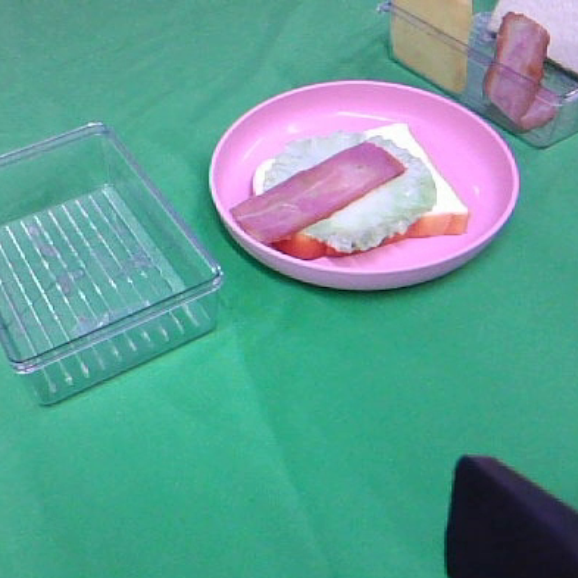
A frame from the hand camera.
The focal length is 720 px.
> Is the separation between the bacon strip at (305,199) and the tool tip below 29 centimeters?
[A] No
[B] Yes
[A] No
